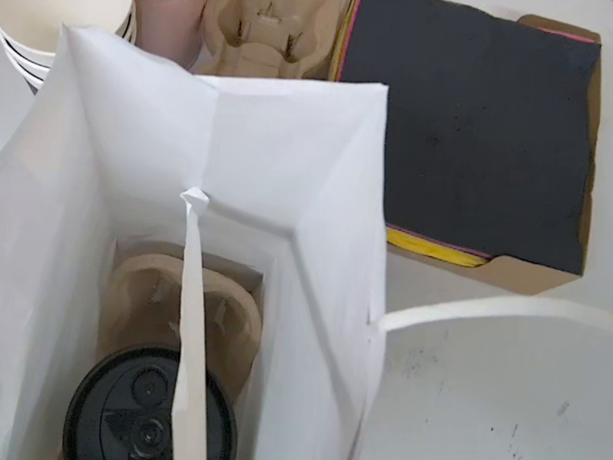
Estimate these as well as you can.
How far into the scene is the straw located at (192, 324), counting from the camera? (Unit: cm) Answer in a sentence.
Answer:
The straw located at (192, 324) lies at roughly 14.3 cm from the camera.
how far is the dark sheet located at (474, 114) from the surface at (77, 163) in real life
(Unit: cm) Answer in a sentence.
Answer:
The vector from the surface at (77, 163) to the dark sheet located at (474, 114) has a length of 35.5 cm.
Please report the distance between the lens and the surface at (257, 57). (Unit: cm) Answer in a sentence.
Answer:
The estimated depth of the surface at (257, 57) from the camera is 43.4 cm.
Could you work out the distance between the lid located at (114, 448) and the straw located at (192, 324)? (Unit: cm) Answer in a sentence.
Answer:
Going straight from the lid located at (114, 448) to the straw located at (192, 324) covers 13.9 cm.
Along the camera's depth axis, how much farther is the dark sheet located at (474, 114) than the lid located at (114, 448)? (Unit: cm) Answer in a sentence.
Answer:
From the camera, the dark sheet located at (474, 114) is more distant than the lid located at (114, 448) by 23.6 cm.
Which is nearer to us in this shot, the surface at (567, 125) or the surface at (130, 58)? Answer in a sentence.
Answer:
When the surface at (567, 125) and the surface at (130, 58) are compared by distance to the camera, the closer is the surface at (130, 58).
What is the distance between the camera and the surface at (134, 383)? (Unit: cm) Answer in a sentence.
Answer:
From the lens, the surface at (134, 383) is about 25.6 cm away.
how far is it the surface at (130, 58) to the surface at (477, 439)
(Unit: cm) Answer in a sentence.
Answer:
The direct distance between the surface at (130, 58) and the surface at (477, 439) works out to 38.4 cm.
